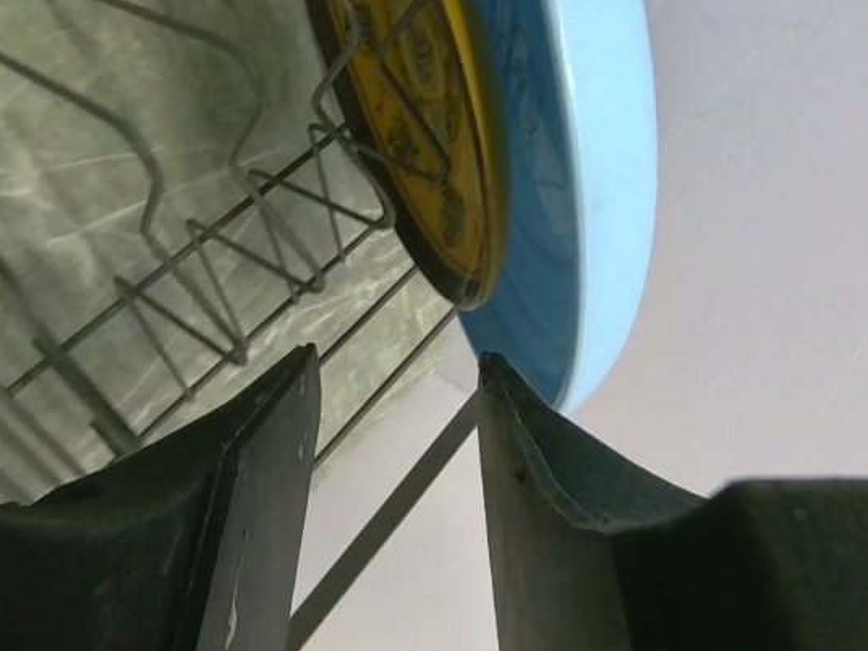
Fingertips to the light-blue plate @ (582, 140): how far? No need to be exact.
6 cm
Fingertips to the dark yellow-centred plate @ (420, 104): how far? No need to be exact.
10 cm
